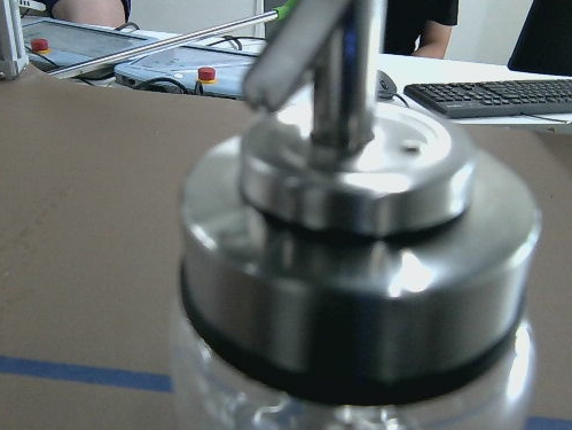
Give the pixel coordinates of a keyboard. column 518, row 96
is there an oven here nope
